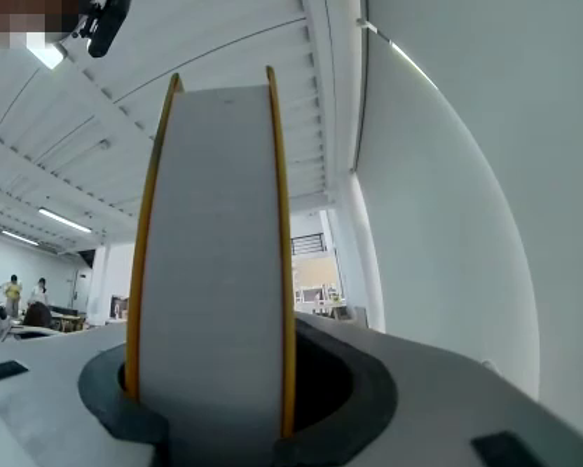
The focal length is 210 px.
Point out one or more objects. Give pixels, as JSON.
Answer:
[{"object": "white page block", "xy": [216, 274]}]

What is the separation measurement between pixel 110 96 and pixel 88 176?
1584 millimetres

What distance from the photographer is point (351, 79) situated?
4.439ft

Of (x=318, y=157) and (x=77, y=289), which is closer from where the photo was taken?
(x=318, y=157)

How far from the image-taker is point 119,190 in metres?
2.53

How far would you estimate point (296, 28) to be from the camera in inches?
45.11

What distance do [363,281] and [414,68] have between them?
1934mm

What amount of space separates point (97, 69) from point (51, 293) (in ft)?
19.71

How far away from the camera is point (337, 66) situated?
1299 millimetres

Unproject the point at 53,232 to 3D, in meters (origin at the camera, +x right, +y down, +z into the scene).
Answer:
(-5.979, 0.166, 3.403)

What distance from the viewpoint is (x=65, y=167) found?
5.785 ft

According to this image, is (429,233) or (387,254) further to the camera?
(387,254)

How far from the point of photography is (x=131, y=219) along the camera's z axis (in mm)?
3391

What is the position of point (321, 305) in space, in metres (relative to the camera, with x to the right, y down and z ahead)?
(0.567, 1.292, 3.929)

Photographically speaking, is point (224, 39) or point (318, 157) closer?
point (224, 39)

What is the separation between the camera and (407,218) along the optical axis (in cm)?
142.8

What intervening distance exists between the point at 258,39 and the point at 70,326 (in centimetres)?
646.5

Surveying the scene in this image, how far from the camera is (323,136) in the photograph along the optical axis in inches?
89.53
